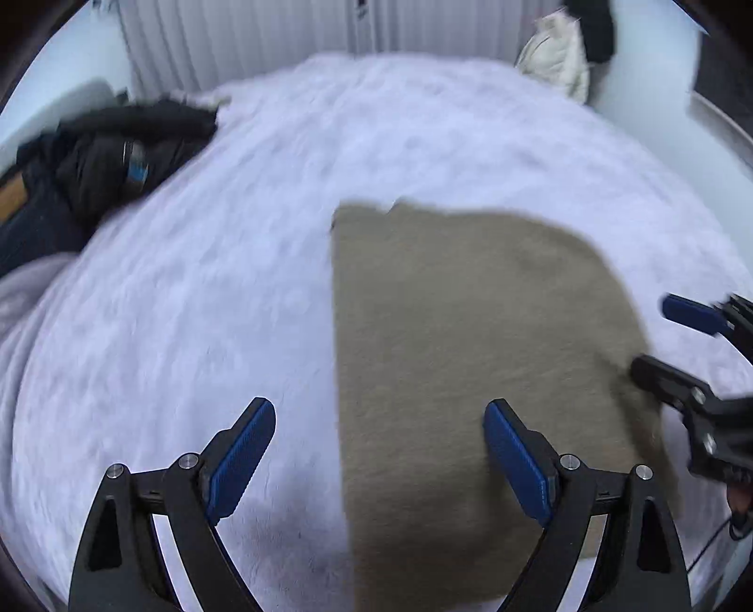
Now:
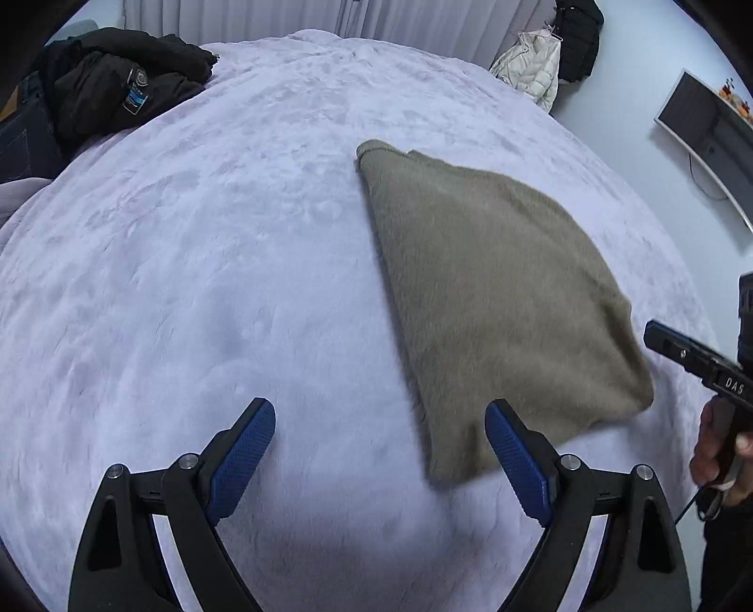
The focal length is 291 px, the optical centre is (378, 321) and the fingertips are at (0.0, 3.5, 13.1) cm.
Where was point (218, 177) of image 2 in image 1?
[200, 268]
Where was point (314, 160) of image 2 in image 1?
[290, 235]
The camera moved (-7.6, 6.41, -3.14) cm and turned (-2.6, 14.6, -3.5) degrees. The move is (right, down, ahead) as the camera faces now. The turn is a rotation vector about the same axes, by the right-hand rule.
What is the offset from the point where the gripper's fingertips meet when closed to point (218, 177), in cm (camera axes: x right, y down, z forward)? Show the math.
Same point in image 1: (200, 268)
Lens distortion: large, but it mostly cancels out here
With the camera's turn undone = (200, 268) rotated by (2.6, -14.6, 3.5) degrees = (78, 224)
Shift in x = 78 − 218 = -140 px
Pixels from centre = 78 − 378 = -300 px
Depth = (focal length × move right − pixels from centre × move ahead) / shift = (291 × (-7.6) − (-300) × (-3.14)) / (-140) = (-2211.6 − 942) / (-140) = -3153.6 / (-140) = 22.5 cm
Right of the camera ≈ -15.5 cm
Down from the camera ≈ -13.9 cm
From the fingertips = (right, down, depth) − fingertips = (-15.5, -13.9, 22.5) − (0.0, 3.5, 13.1) = (-15.5, -17.4, 9.4) cm
Between the fingers? no
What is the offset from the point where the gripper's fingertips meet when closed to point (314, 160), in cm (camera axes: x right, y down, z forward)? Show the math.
Same point in image 1: (290, 235)
Lens distortion: large, but it mostly cancels out here
With the camera's turn undone = (290, 235) rotated by (2.6, -14.6, 3.5) degrees = (205, 201)
Shift in x = 205 − 314 = -109 px
Pixels from centre = 205 − 378 = -173 px
Depth = (focal length × move right − pixels from centre × move ahead) / shift = (291 × (-7.6) − (-173) × (-3.14)) / (-109) = (-2211.6 − 543.22) / (-109) = -2754.82 / (-109) = 25.3 cm
Right of the camera ≈ -6.3 cm
Down from the camera ≈ -16.0 cm
From the fingertips = (right, down, depth) − fingertips = (-6.3, -16.0, 25.3) − (0.0, 3.5, 13.1) = (-6.3, -19.5, 12.2) cm
Between the fingers? no
